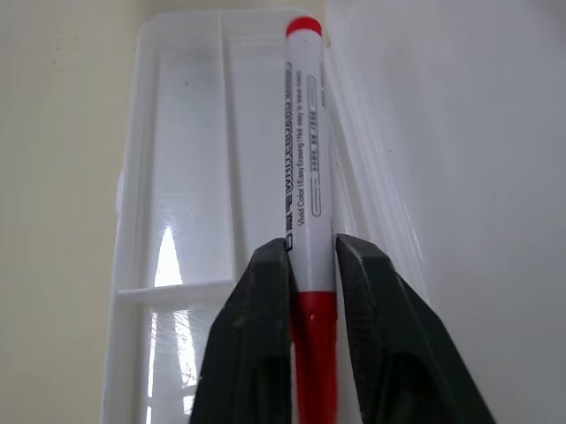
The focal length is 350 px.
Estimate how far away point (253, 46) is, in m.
0.175
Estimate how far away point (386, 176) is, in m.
0.135
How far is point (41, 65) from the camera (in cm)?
17.0
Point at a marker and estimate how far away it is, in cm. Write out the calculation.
Position in the image: (307, 159)
Edges: (285, 221), (330, 219)
Size in pixels = sqrt((330 - 285)^2 + (221 - 219)^2) = 45 px
Physical size: about 1.3 cm
Distance = focal length * physical size / size in pixels = 350 * 1.3 / 45 = 10.1 cm
